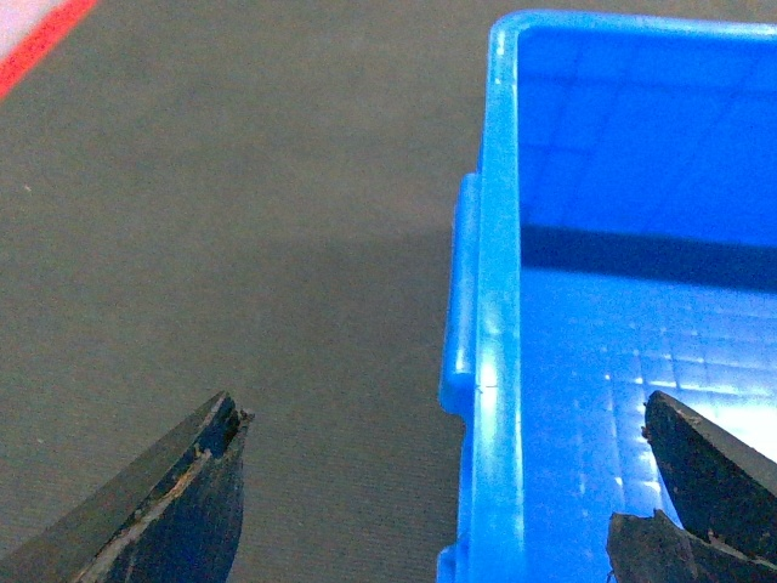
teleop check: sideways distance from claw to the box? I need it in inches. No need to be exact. About 6 inches to the right, I think.
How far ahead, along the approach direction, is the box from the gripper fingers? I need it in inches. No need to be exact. Approximately 10 inches.
